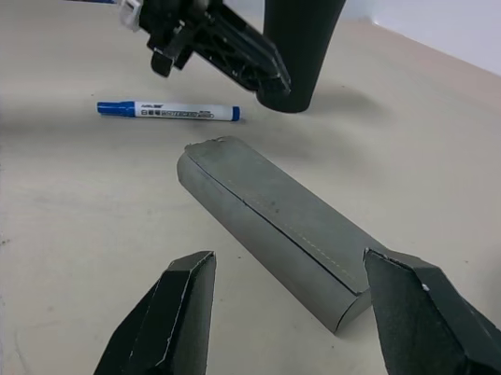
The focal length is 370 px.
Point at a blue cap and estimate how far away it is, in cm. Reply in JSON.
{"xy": [117, 109], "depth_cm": 32.9}
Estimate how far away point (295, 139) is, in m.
0.348
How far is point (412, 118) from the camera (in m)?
0.433
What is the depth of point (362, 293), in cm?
17.4
